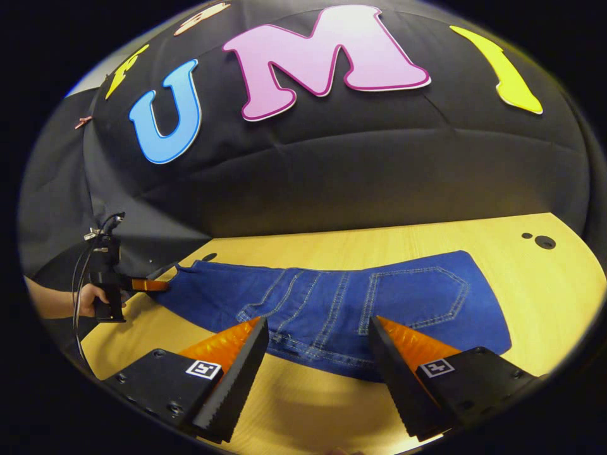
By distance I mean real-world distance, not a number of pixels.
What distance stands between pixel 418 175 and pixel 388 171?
0.06 meters

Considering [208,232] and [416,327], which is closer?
[416,327]

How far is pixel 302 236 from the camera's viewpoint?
0.51 meters

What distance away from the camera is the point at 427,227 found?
0.37 meters

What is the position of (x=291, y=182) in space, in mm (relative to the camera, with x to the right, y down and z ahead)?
(-27, -108, 424)

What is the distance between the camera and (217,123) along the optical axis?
36.7 cm

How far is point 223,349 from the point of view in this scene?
89 millimetres

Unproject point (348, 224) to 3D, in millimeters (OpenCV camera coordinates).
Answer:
(104, -8, 456)

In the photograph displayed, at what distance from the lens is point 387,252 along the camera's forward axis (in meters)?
0.34

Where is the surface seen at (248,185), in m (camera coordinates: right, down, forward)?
(-0.130, -0.113, 0.456)

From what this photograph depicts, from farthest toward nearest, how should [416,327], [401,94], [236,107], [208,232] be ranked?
[208,232], [236,107], [401,94], [416,327]

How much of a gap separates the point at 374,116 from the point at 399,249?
0.28 metres

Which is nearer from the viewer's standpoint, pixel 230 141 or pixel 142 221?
pixel 230 141

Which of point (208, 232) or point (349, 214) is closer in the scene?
point (349, 214)

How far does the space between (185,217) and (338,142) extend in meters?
0.56

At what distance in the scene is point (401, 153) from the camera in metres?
0.31

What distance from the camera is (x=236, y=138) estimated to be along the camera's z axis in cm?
38.1

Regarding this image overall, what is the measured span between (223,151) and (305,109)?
0.709ft

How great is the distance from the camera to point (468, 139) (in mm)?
240

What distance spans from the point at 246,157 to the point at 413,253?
15.76 inches

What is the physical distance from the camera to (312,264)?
384mm

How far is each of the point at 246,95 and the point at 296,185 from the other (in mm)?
250

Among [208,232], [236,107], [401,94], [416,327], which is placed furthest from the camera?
[208,232]
